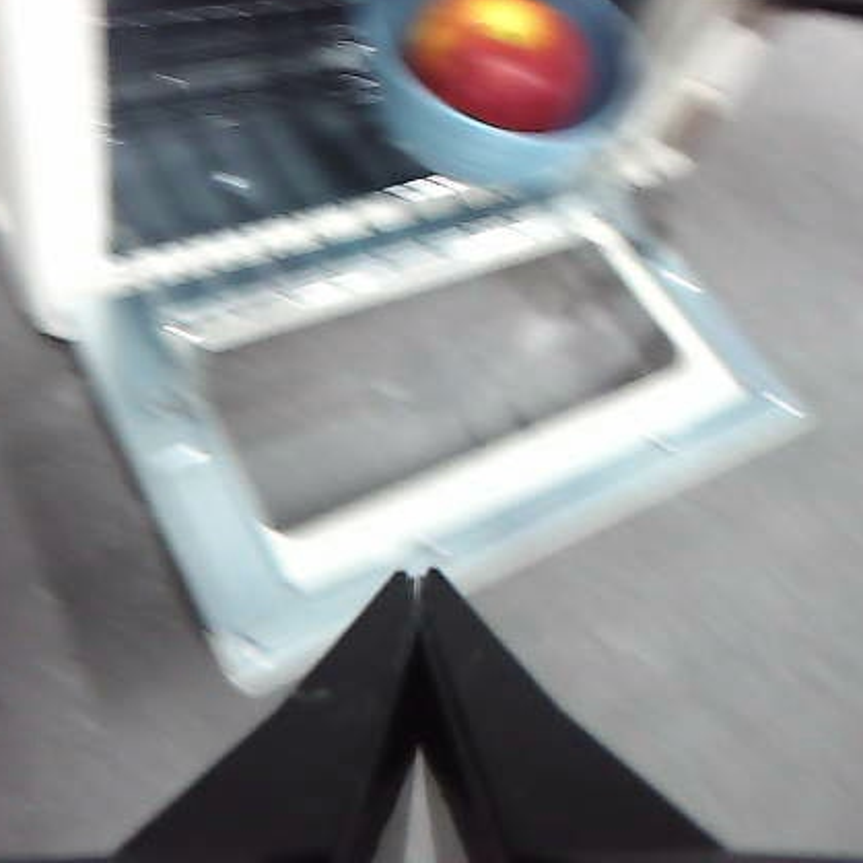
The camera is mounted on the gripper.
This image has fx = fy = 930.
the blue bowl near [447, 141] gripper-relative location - 1.2 centimeters right, then 2.1 centimeters up, then 31.9 centimeters forward.
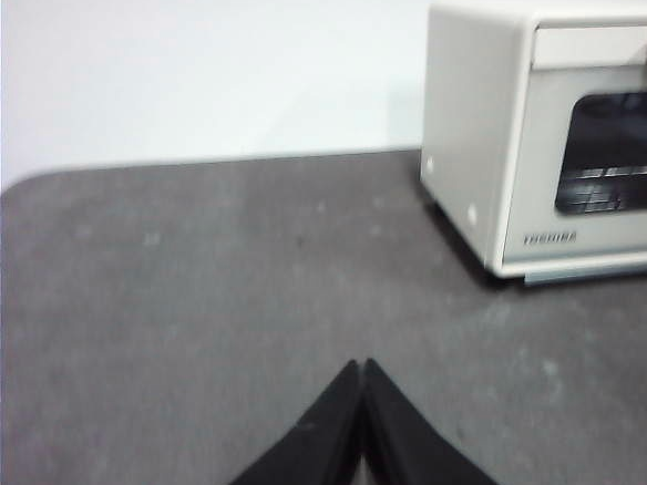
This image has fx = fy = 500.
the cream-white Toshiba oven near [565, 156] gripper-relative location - 13.5 centimeters right, then 1.2 centimeters up, then 23.5 centimeters forward.
